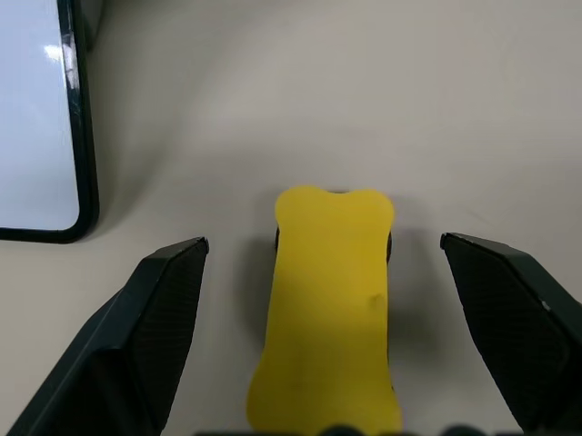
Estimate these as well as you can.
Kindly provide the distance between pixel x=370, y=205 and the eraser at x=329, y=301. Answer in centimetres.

3.0

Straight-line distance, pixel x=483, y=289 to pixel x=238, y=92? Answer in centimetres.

9.9

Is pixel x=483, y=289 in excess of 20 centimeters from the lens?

no

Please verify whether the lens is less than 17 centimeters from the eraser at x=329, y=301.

yes

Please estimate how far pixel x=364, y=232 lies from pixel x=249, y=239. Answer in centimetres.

3.8

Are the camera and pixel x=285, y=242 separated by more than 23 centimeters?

no

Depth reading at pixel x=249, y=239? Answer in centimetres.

11.7

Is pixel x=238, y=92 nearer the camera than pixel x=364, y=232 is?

no

